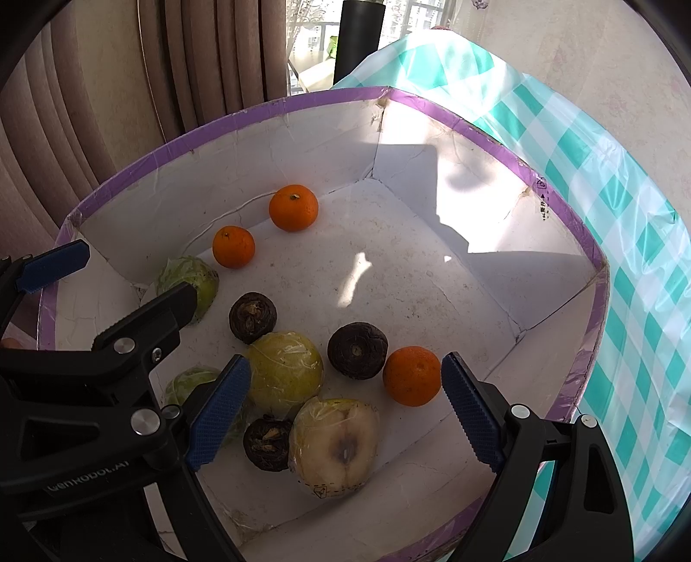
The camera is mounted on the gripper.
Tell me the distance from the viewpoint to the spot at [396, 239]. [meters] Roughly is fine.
I'd estimate 0.25 meters.
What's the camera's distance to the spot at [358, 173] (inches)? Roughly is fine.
The spot at [358, 173] sits about 11 inches away.
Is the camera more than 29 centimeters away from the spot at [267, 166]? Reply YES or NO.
NO
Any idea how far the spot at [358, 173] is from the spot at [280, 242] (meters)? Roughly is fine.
About 0.12 meters, straight-line.
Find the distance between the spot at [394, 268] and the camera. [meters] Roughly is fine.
The spot at [394, 268] sits about 0.24 meters away.
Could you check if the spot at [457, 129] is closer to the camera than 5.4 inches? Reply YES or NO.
NO
